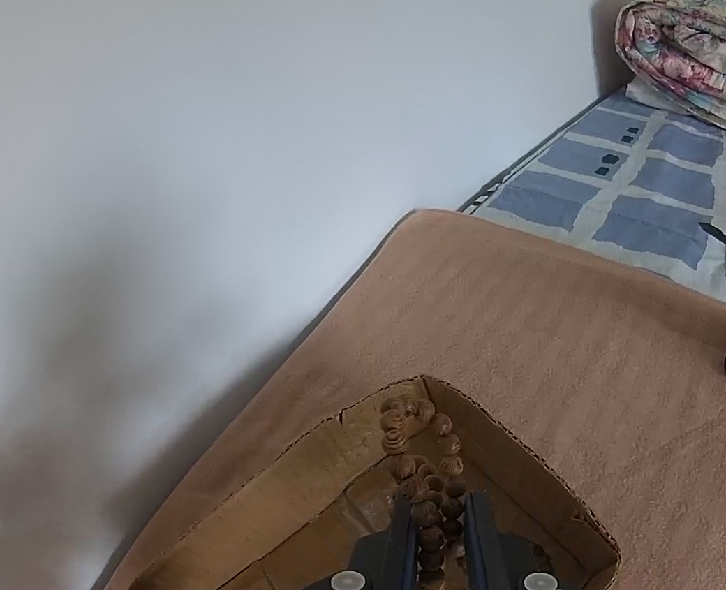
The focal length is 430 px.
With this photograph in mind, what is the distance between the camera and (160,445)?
0.328 m

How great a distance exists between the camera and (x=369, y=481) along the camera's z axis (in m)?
0.271

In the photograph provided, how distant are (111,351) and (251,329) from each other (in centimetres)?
13.1

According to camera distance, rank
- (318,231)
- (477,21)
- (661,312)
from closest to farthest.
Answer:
(661,312) → (318,231) → (477,21)

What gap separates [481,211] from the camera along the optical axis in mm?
515

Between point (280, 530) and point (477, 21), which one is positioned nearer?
point (280, 530)

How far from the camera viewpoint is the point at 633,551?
18.8 cm

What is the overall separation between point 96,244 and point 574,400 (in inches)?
14.09

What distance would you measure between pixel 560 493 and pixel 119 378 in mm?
312

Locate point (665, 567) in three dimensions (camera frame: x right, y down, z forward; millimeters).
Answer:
(181, 158, 171)

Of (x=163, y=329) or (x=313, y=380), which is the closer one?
(x=163, y=329)

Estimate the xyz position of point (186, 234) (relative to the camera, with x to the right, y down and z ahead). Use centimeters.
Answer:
(-13.4, -5.0, 30.6)

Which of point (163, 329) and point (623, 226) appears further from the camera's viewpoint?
point (623, 226)

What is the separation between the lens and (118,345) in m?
0.284

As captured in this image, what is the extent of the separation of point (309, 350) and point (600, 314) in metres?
0.259

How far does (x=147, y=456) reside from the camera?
1.048 ft

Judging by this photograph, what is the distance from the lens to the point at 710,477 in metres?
0.199

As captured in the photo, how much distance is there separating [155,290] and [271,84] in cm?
17.9

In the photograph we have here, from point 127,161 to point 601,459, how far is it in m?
0.381

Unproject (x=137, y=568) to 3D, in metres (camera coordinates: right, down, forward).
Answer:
(-0.203, 0.210, 0.271)

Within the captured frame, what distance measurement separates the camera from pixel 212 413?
1.191 feet

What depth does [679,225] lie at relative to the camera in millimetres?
403

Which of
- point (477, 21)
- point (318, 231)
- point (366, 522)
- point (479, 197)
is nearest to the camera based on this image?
point (366, 522)
